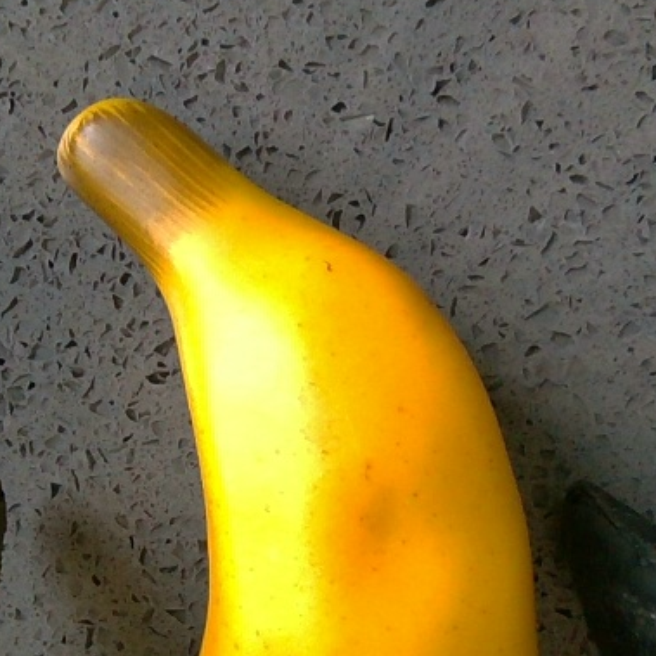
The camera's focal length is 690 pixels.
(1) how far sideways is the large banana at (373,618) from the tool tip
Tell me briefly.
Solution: Close to 0.007 m right.
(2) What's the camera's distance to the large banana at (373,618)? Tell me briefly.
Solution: Somewhere near 0.070 m.
